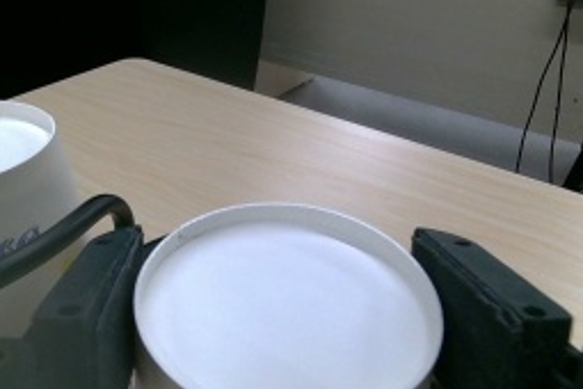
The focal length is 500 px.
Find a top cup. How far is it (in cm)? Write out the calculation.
Pixel: (286, 346)
Opposite edges: (138, 355), (437, 355)
Span in the image = 437 − 138 = 299 px
Real span ≈ 4.6 cm
Distance = focal length × real span / span in the image = 500 × 4.6 / 299 = 7.7 cm
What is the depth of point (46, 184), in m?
0.13
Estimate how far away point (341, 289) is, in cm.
8.7
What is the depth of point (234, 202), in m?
0.36
